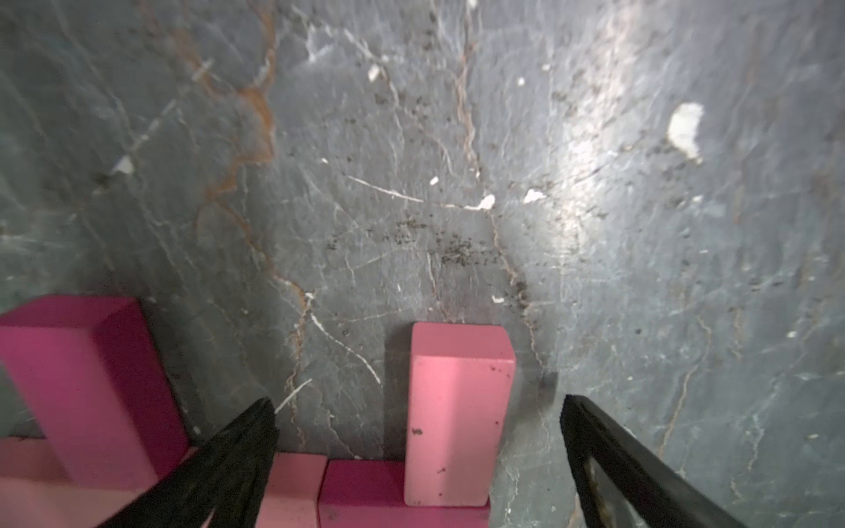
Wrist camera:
How far should the hand move laterally to line up with the pink block seen at <456, 412>? No need to be exact. Spell it out.
=> One centimetre right.
In the tool frame, where vertically is the pink block seen at <456, 412> compared with the gripper's line of pointing? No need to be exact. Spell it out.
=> One centimetre up.
